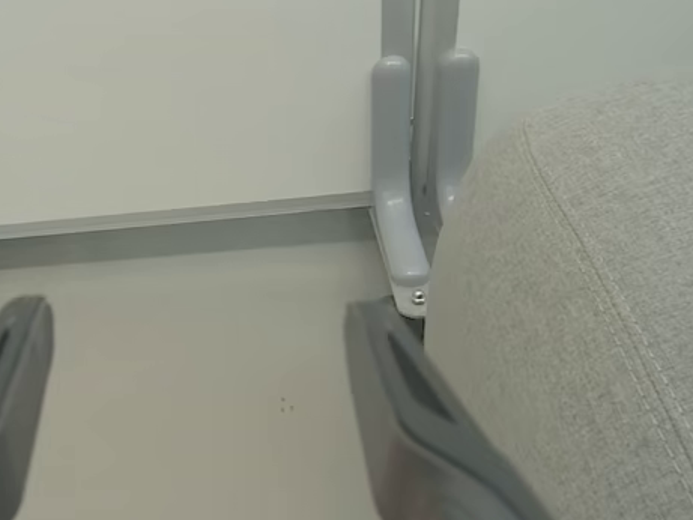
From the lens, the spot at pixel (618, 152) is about 40 cm away.
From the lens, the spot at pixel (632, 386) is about 30 cm away.
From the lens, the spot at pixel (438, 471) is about 8 cm away.
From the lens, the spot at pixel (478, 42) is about 78 cm away.
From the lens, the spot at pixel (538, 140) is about 44 cm away.
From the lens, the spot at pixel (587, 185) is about 39 cm away.
